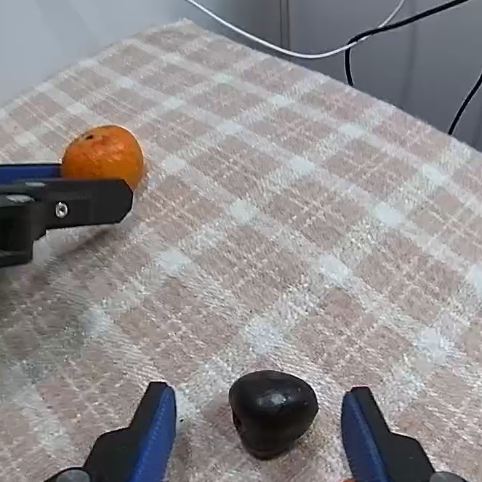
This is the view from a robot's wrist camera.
Question: the small dark fruit located at (272, 406), width
(in cm) Format: JSON
Answer: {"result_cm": 2.5}

Question: Of the two, the small dark fruit located at (272, 406) and the tiny orange fruit located at (102, 150), which is closest to the camera? Format: JSON
Answer: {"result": "small dark fruit"}

